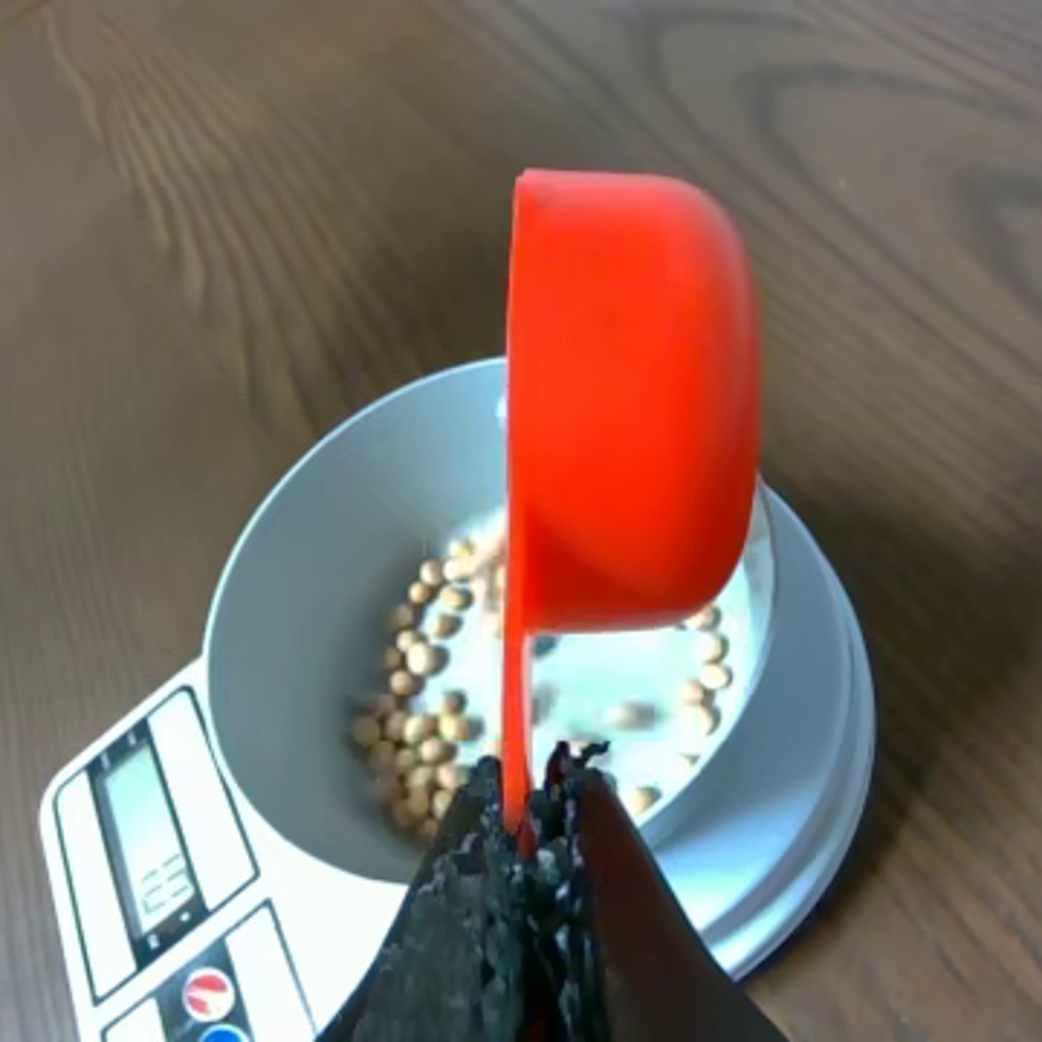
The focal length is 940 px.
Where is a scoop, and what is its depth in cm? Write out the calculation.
Location: (635, 328)
Edge pixels: (508, 500), (751, 503)
Size in the image = √((751 − 508)² + (503 − 500)²) = 243 px
Actual size ≈ 2.9 cm
Depth = focal length × actual size / size in the image = 940 × 2.9 / 243 = 11.2 cm
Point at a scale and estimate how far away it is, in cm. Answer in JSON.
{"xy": [221, 930], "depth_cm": 23.4}
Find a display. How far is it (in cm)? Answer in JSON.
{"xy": [151, 863], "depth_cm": 25.2}
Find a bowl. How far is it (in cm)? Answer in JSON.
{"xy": [395, 487], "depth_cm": 23.3}
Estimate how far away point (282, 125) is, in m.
0.50
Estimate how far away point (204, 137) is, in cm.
52.8
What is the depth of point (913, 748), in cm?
22.4
